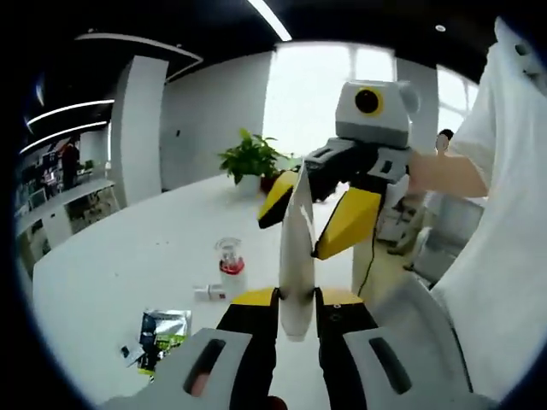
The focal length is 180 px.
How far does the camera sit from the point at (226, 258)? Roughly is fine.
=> Depth: 0.26 m.
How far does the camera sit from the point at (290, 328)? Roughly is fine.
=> Depth: 0.11 m.
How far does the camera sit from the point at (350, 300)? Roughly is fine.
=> Depth: 0.09 m.
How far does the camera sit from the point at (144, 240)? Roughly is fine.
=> Depth: 0.49 m.
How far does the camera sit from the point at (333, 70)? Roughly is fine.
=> Depth: 1.69 m.
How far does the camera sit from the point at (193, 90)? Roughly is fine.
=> Depth: 2.18 m.
